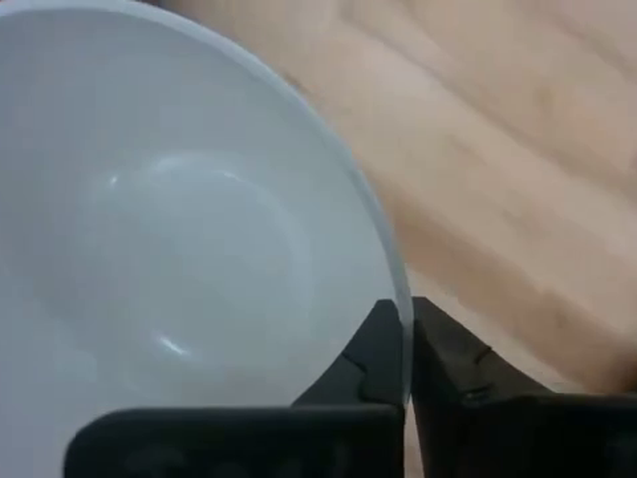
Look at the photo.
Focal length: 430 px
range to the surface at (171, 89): 0.13 meters.
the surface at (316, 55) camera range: 0.29 meters.
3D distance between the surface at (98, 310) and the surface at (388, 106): 0.21 meters.
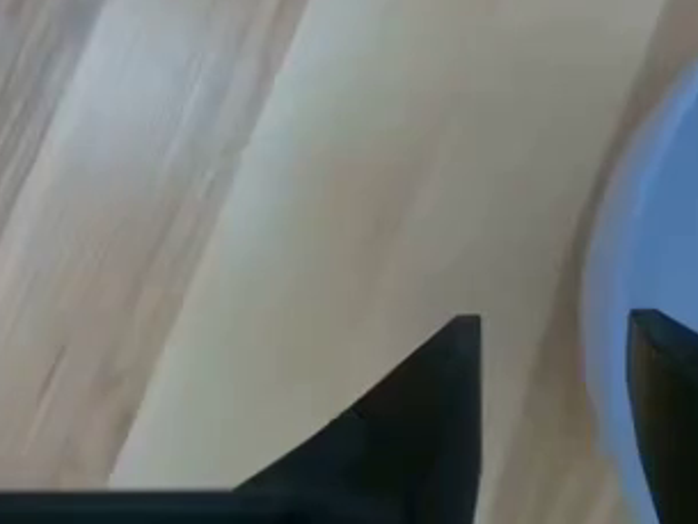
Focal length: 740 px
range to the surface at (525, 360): 0.20 meters.
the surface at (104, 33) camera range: 0.19 meters.
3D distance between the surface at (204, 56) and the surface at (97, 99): 0.03 meters.
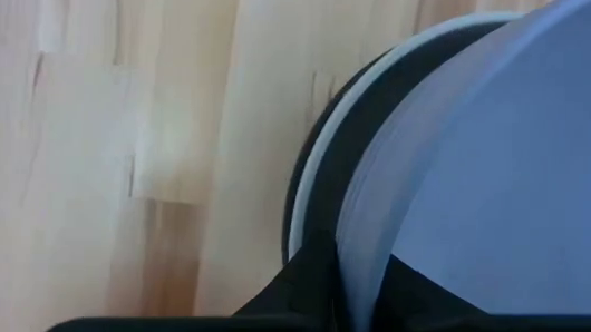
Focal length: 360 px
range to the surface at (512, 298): 0.12 meters.
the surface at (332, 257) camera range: 0.08 meters.
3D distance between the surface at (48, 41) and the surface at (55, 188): 0.07 meters.
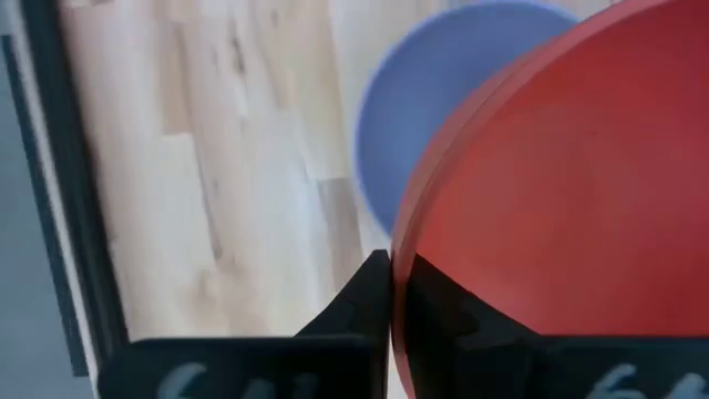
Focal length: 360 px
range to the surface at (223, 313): 0.32 meters.
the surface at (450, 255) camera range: 0.12 meters.
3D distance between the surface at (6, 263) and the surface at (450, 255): 1.41 meters.
